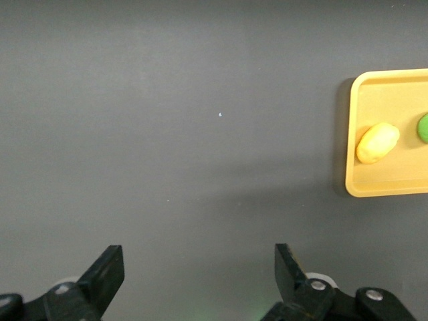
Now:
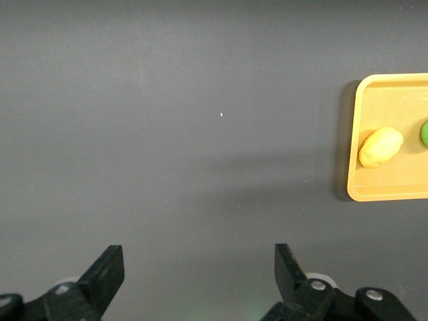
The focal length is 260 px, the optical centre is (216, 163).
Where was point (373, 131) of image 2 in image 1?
[370, 127]
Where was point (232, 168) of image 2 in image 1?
[232, 167]
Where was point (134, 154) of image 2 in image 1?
[136, 154]
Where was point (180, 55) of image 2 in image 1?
[178, 58]
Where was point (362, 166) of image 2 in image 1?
[360, 162]
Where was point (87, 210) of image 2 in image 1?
[91, 210]
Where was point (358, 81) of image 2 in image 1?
[353, 78]
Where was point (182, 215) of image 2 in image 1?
[184, 213]
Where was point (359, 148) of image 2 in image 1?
[356, 145]
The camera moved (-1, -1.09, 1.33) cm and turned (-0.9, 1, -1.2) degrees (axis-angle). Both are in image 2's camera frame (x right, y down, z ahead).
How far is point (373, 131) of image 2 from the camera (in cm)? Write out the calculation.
In image 1: (370, 127)
Lens distortion: small
Corrected for the turn = (370, 127) rotated by (0.9, -1, 1.2) degrees = (365, 126)
Shift in x = 365 − 373 = -8 px, too small to triangulate
Depth by eye ≈ 55.2 cm
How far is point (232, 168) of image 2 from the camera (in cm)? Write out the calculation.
In image 1: (232, 167)
Lens distortion: small
Corrected for the turn = (232, 167) rotated by (0.9, -1, 1.2) degrees = (227, 163)
Shift in x = 227 − 232 = -5 px, too small to triangulate
Depth by eye ≈ 56.0 cm
